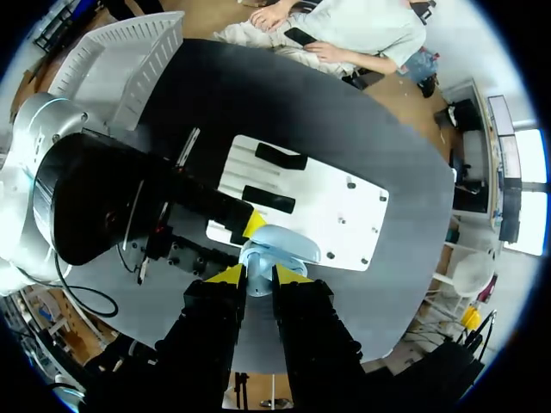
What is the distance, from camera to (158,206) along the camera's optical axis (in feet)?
0.36

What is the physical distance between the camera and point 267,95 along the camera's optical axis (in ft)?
0.86

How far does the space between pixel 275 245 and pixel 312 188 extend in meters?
0.18

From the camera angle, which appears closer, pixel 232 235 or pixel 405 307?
pixel 232 235

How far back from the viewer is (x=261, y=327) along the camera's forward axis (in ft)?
0.92

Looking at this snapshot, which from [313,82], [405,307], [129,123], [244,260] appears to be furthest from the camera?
[405,307]

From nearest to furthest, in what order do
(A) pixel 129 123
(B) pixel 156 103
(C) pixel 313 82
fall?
(A) pixel 129 123
(B) pixel 156 103
(C) pixel 313 82

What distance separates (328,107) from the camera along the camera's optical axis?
10.96 inches

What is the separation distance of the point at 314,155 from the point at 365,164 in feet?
0.34

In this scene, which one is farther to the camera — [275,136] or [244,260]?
[275,136]

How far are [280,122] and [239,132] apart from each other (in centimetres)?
6.6

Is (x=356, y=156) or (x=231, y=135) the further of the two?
(x=356, y=156)

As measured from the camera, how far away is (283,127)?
26.9cm

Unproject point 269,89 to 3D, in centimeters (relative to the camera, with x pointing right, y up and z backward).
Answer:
(0.6, 18.4, -26.3)

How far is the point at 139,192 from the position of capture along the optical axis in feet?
0.33

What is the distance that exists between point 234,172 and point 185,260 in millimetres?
160

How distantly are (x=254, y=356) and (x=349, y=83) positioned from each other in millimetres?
848

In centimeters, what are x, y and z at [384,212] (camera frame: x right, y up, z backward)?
(22.7, -2.3, -29.5)

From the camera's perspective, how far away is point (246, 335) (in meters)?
0.28

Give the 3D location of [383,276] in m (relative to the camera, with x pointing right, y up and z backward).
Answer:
(0.259, -0.167, -0.314)

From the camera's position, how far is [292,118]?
0.887ft

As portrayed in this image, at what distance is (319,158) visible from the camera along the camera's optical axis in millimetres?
279

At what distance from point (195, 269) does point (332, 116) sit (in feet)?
1.00
